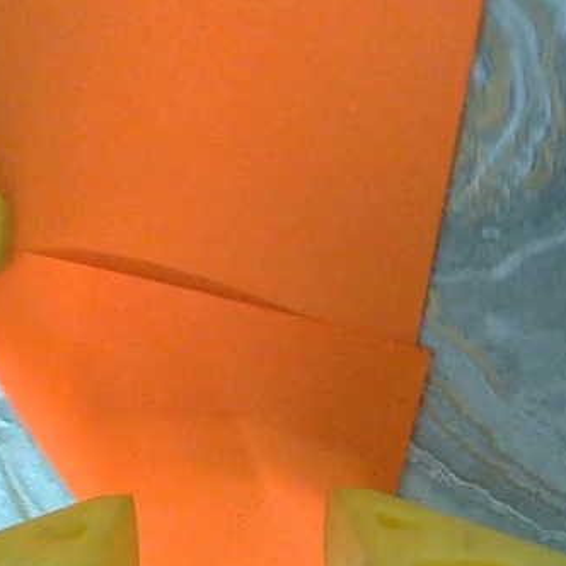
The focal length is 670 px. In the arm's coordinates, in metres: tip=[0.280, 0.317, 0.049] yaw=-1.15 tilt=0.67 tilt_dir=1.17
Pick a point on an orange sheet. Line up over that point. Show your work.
Orange sheet: pixel (202, 62)
Going straight down, the gripper lands at: (308, 473)
Error right in the image ≈ -0.019 m
Error up in the image ≈ 0.077 m
Image right, in the arm's axes = (cos(yaw), sin(yaw)) = (cos(-1.15), sin(-1.15)) = (0.408, -0.913)
Image up, in the arm's axes = (-sin(yaw), cos(yaw)) = (0.913, 0.408)
Move = error right × image right + error up × image up = -0.019 × (0.408, -0.913) + 0.077 × (0.913, 0.408) = (0.063, 0.049) m
New position = tip + move = (0.280, 0.317) + (0.063, 0.049) = (0.343, 0.366) m
Distance to move = √(0.063² + 0.049²) = 0.080 m
Lined up before the move (within 0.02 m)? 0.080 ≥ 0.02, so no
